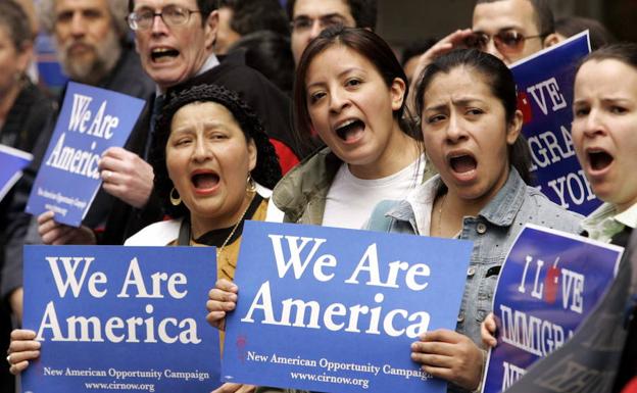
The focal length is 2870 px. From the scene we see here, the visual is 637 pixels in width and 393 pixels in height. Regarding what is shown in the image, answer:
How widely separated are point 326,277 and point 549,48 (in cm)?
225

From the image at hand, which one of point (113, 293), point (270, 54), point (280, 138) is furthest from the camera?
point (270, 54)

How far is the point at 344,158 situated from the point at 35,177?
14.0 ft

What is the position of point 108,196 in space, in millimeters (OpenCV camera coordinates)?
(-993, 0, 13602)

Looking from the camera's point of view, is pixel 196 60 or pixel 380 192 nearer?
pixel 380 192

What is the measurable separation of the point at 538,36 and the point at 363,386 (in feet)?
13.3

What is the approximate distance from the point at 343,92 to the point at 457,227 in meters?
1.17

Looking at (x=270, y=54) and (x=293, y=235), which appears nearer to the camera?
(x=293, y=235)

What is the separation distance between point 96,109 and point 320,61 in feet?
7.55

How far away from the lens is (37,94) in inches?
626

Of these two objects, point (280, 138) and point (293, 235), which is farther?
point (280, 138)

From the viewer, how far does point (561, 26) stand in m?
14.2

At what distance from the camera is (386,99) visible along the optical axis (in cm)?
1034

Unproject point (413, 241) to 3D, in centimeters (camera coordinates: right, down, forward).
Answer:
(29, 14, 880)

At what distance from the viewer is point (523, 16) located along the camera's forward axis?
1245cm

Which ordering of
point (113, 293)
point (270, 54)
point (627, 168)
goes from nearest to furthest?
point (627, 168)
point (113, 293)
point (270, 54)

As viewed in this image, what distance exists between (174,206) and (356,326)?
211cm

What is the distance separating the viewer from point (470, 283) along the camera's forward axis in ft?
29.1

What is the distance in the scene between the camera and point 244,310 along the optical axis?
9180 mm

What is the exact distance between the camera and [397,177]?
10.3 metres

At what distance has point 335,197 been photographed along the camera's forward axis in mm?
10383

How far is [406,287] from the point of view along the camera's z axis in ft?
28.9

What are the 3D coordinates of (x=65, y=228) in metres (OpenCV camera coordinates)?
(-1.11, 0.14, 12.66)
